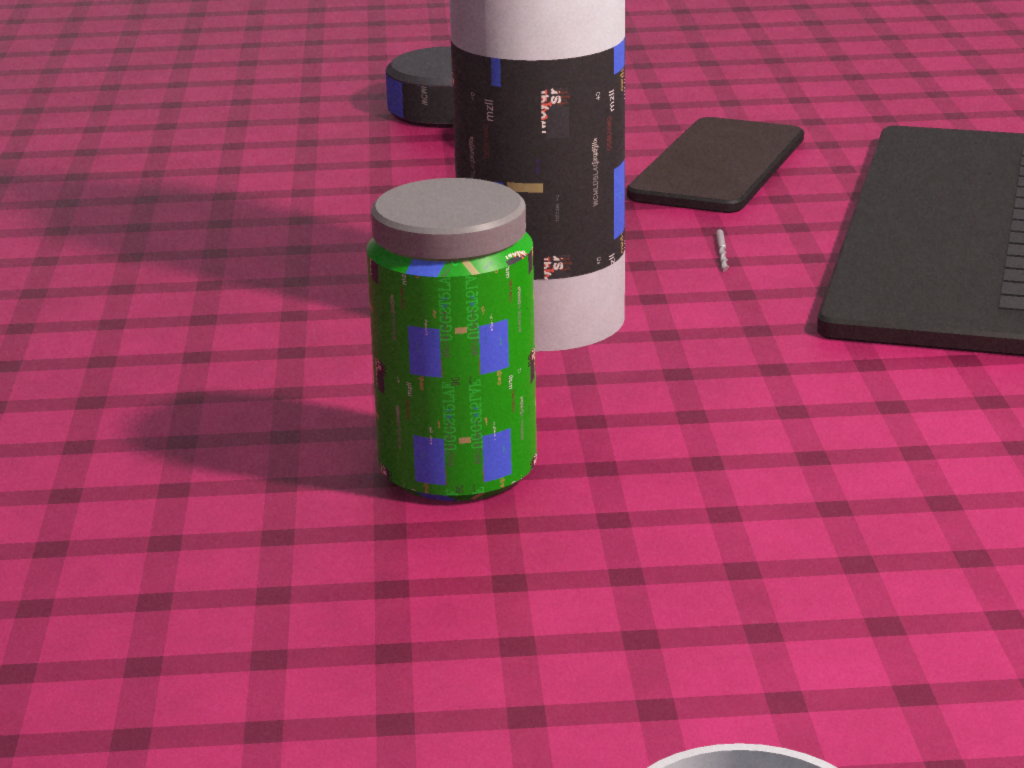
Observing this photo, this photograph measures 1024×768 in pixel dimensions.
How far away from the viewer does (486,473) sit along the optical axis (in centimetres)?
91.6

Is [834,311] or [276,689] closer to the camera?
[276,689]

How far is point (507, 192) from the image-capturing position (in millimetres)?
907

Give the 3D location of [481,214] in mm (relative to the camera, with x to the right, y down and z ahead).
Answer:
(-13, -72, 883)

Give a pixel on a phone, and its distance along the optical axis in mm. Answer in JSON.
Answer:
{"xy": [716, 165], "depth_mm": 1302}

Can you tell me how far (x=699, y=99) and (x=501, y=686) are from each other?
74.6 centimetres

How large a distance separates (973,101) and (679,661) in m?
0.745

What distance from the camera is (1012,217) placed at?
1197 millimetres

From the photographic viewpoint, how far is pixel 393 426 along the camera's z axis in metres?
0.917

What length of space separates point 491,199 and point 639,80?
0.622 m

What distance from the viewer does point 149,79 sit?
5.008 ft

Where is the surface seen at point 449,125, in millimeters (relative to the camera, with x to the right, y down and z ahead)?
(-42, -175, 1405)

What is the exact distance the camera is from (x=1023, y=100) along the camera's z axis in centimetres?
143.5

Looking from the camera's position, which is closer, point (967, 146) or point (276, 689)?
point (276, 689)

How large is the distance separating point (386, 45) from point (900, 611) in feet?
2.874

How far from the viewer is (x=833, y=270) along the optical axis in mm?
1135

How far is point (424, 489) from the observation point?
0.920 meters

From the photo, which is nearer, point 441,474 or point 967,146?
point 441,474
